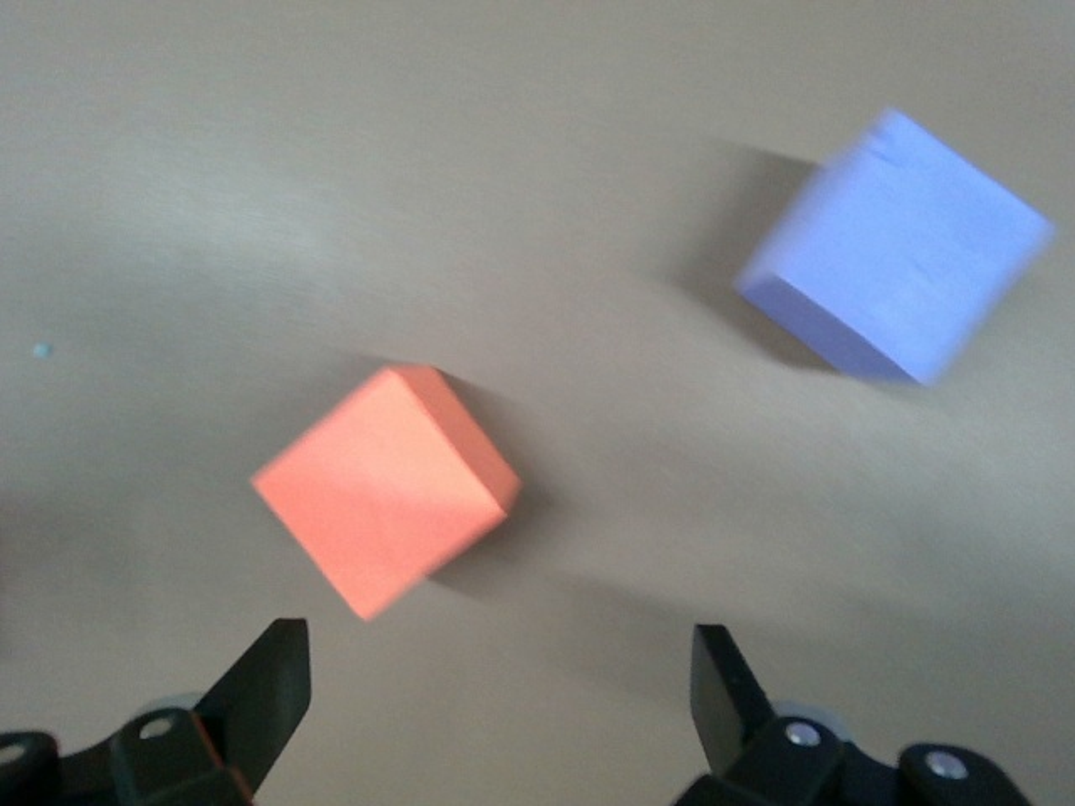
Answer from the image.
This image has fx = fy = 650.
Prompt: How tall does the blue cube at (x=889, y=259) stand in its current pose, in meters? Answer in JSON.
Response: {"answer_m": 0.071}

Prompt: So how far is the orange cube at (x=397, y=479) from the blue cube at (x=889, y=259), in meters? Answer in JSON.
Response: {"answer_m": 0.165}

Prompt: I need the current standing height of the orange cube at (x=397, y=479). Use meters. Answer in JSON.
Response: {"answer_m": 0.061}

